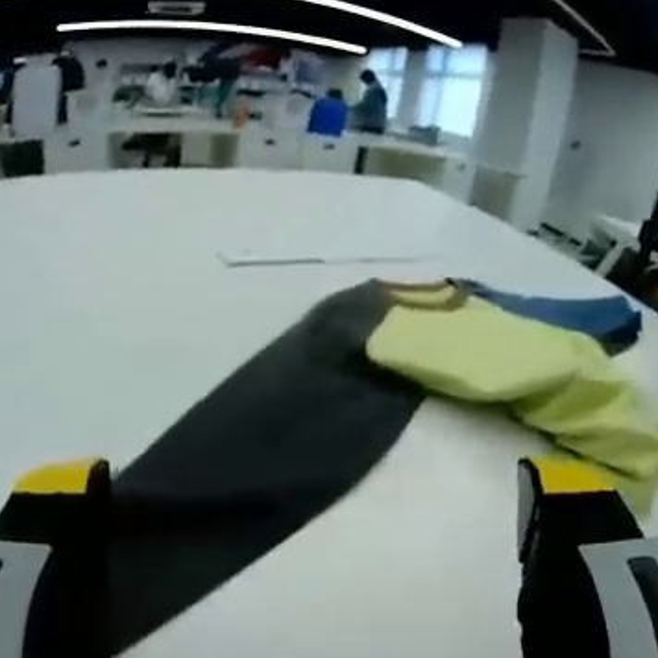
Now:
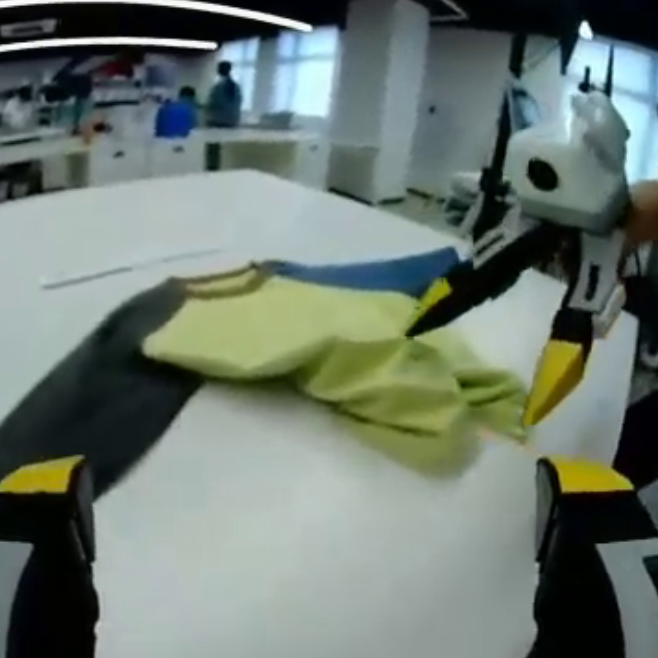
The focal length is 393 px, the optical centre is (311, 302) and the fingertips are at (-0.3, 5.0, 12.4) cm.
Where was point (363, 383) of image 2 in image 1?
[585, 421]
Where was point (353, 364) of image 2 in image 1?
[582, 401]
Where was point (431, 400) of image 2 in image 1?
[643, 446]
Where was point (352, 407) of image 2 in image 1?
[568, 442]
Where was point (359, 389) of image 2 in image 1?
[582, 425]
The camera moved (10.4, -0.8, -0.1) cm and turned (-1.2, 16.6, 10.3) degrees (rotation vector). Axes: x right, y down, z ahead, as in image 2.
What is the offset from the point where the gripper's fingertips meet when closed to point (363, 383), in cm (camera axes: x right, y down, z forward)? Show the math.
Same point in image 1: (585, 421)
Lens distortion: too large to triangulate
Estimated depth ≈ 28.4 cm
Right of the camera ≈ 3.8 cm
Down from the camera ≈ 6.0 cm
Offset = (right, down, depth) - fingertips = (3.8, 6.0, 28.4) - (-0.3, 5.0, 12.4) = (4.1, 1.0, 16.0) cm
Between the fingers? no
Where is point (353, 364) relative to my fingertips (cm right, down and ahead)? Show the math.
Same point in image 1: (582, 401)
Lens distortion: too large to triangulate
Estimated depth ≈ 29.3 cm
Right of the camera = (x - centre x) * depth / focal length = (353 - 311) * 29.3 / 393 = 3.1 cm
Down from the camera = (y - centre y) * depth / focal length = (364 - 302) * 29.3 / 393 = 4.6 cm
Offset = (right, down, depth) - fingertips = (3.1, 4.6, 29.3) - (-0.3, 5.0, 12.4) = (3.4, -0.4, 16.9) cm
Between the fingers? no
